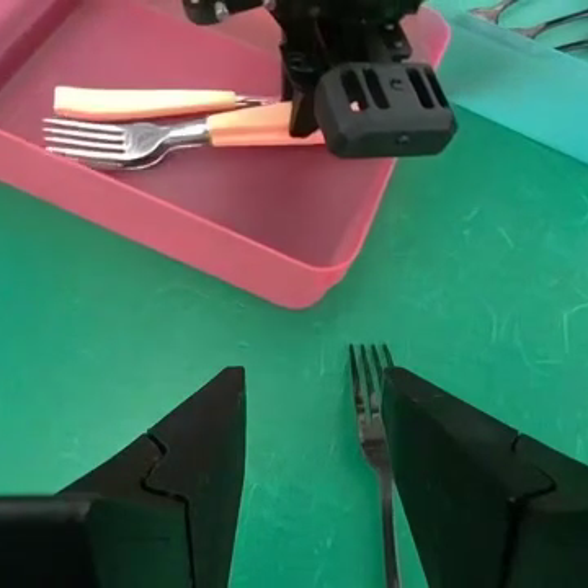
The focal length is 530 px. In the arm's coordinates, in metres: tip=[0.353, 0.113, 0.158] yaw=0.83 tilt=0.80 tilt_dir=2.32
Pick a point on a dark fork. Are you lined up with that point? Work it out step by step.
Dark fork: pixel (369, 407)
Spot straight below the gripper: (261, 481)
Gap right in the picture ~ 0.055 m
Gap up in the picture ~ 0.036 m
Picture right, in the arm's axes = (cos(yaw), sin(yaw)) = (cos(0.83), sin(0.83)) = (0.675, 0.738)
Picture up, in the arm's axes = (-sin(yaw), cos(yaw)) = (-0.738, 0.675)
Move = gap right * picture right + gap up * picture up = 0.055 * (0.675, 0.738) + 0.036 * (-0.738, 0.675) = (0.011, 0.065) m
Goal = tip + move = (0.353, 0.113) + (0.011, 0.065) = (0.364, 0.178) m
Length of the move = sqrt(0.011**2 + 0.065**2) = 0.066 m
Lined up (within 0.02 m)? 0.066 >= 0.02, so no
